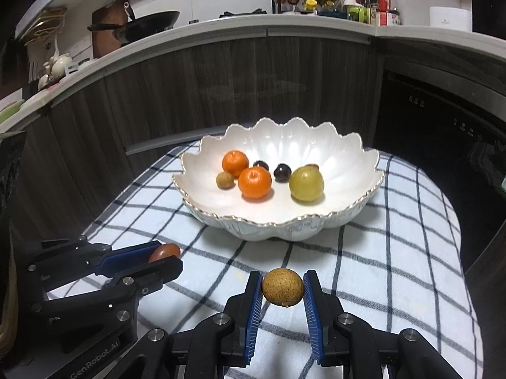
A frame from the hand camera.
How wide does the hand have to open to take the green round fruit located at column 306, row 182? Round it.
Answer: 5 cm.
What is the true 3D distance from the blue-and-white checked cloth located at column 391, row 265 to the white scalloped bowl located at column 351, row 176? Round it.
Answer: 15 cm.
Which of the two, the blue-and-white checked cloth or the brown round fruit located at column 282, row 286, is further from the camera?
Answer: The blue-and-white checked cloth.
